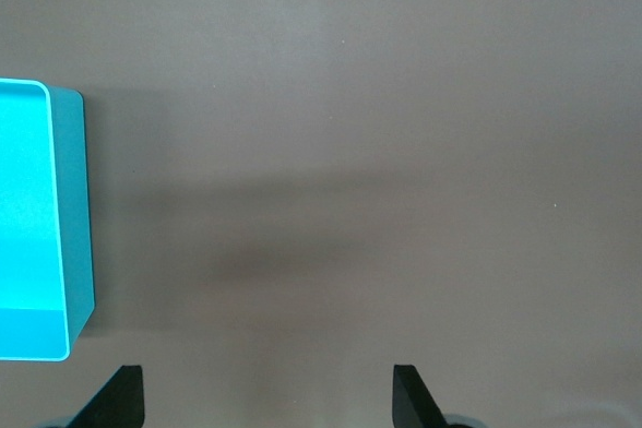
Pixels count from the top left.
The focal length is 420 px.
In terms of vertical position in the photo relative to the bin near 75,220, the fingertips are further down.
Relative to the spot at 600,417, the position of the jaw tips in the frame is higher.
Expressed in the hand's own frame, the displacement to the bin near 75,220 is 25.0 cm to the left, 2.4 cm up and 33.5 cm forward.
